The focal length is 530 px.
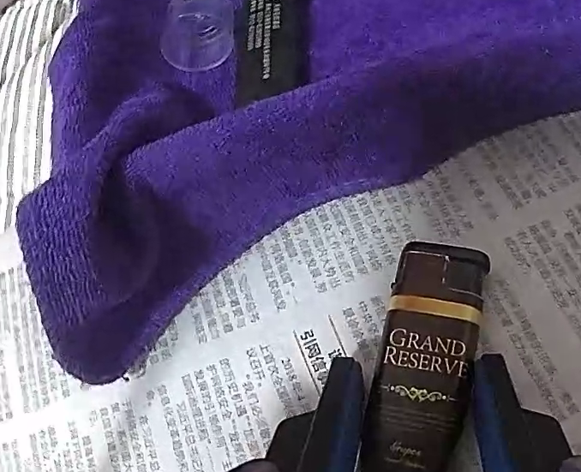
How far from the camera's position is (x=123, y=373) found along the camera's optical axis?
0.449 feet

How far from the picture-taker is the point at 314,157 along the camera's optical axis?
0.446 ft

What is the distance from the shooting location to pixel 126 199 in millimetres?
125

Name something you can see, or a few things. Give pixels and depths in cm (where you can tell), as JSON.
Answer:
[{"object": "black stick", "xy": [269, 35], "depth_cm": 17.3}, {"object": "purple towel", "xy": [469, 5], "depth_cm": 17.6}, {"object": "brown Grand Reserve lighter", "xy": [422, 399], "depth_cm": 11.2}, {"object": "clear cap", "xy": [199, 31]}]

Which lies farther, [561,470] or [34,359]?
[34,359]

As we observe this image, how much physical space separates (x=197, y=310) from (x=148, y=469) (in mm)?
46

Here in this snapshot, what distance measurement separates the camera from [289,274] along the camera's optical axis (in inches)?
5.72

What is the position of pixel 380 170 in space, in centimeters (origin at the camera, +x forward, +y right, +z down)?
(14.5, 2.5, -1.8)

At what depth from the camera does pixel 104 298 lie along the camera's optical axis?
121mm

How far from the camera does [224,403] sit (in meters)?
0.133

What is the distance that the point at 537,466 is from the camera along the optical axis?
0.240 feet

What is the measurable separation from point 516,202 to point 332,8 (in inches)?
4.18

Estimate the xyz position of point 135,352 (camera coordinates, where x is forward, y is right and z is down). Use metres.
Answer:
(0.138, -0.044, 0.031)

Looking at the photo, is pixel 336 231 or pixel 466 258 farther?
pixel 336 231

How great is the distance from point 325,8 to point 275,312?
0.120 metres

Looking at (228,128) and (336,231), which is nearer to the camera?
(228,128)

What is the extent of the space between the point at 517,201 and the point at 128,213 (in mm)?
105

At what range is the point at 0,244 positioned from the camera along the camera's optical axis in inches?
6.98
